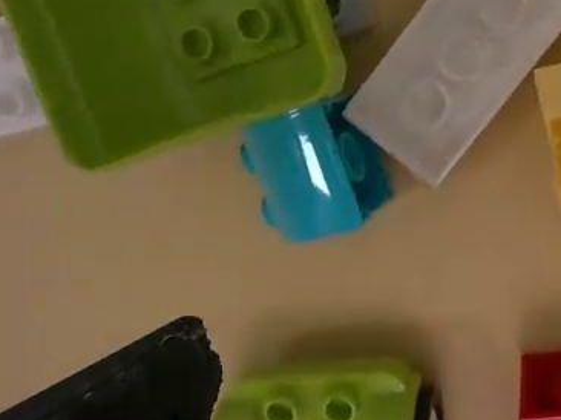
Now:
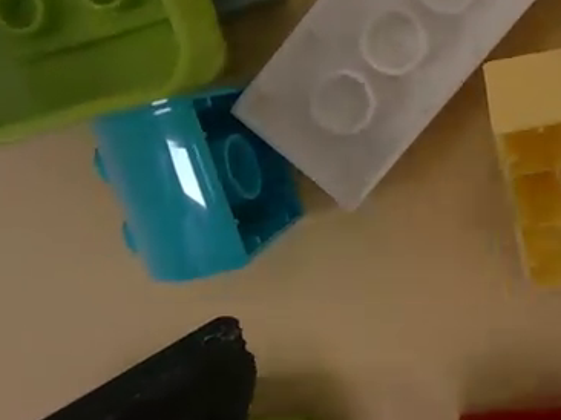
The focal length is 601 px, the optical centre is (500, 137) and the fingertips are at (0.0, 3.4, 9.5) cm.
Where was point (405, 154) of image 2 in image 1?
[475, 141]
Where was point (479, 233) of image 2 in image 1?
[535, 202]
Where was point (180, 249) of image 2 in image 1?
[308, 217]
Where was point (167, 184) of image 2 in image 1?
[300, 170]
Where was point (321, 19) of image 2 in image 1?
[408, 41]
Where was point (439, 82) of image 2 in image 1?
[499, 84]
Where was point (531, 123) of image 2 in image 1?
out of view
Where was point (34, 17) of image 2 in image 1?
[206, 50]
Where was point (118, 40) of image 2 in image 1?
[262, 63]
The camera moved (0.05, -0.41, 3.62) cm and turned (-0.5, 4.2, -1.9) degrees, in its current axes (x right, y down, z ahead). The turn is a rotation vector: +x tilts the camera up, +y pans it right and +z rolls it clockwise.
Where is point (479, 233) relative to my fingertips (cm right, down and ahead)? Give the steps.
Same point in image 1: (535, 202)
Lens distortion: small
Corrected for the turn = (535, 202) rotated by (0.5, -4.2, 1.9) degrees = (489, 197)
Parallax in y = 197 - 233 = -36 px
Pixels from centre = 197 - 137 = 60 px
Depth = (focal length × move down - pixels from centre × move ahead) / parallax = (601 × (-0.41) - 60 × 3.62) / (-36) = (-246.41 - 217.2) / (-36) = -463.61 / (-36) = 12.9 cm
Right of the camera = (x - centre x) × depth / focal length = (479 - 500) × 12.9 / 601 = -0.5 cm
Down from the camera = (y - centre y) × depth / focal length = (233 - 137) × 12.9 / 601 = 2.1 cm
From the fingertips = (right, down, depth) - fingertips = (-0.5, 2.1, 12.9) - (0.0, 3.4, 9.5) = (-0.5, -1.3, 3.4) cm
Is that point where the fingertips would close? no
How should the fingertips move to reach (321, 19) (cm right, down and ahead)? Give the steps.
Same point in image 1: (408, 41)
Lens distortion: small
Corrected for the turn = (408, 41) rotated by (0.5, -4.2, 1.9) degrees = (366, 30)
Parallax in x = 366 - 321 = 45 px
Pixels from centre = 366 - 500 = -134 px
Depth = (focal length × move right - pixels from centre × move ahead) / parallax = (601 × 0.05 - (-134) × 3.62) / 45 = (30.05 - (-485.08)) / 45 = 515.13 / 45 = 11.4 cm
Right of the camera = (x - centre x) × depth / focal length = (321 - 500) × 11.4 / 601 = -3.4 cm
Down from the camera = (y - centre y) × depth / focal length = (19 - 137) × 11.4 / 601 = -2.2 cm
From the fingertips = (right, down, depth) - fingertips = (-3.4, -2.2, 11.4) - (0.0, 3.4, 9.5) = (-3.4, -5.6, 1.9) cm
Is that point where the fingertips would close? no
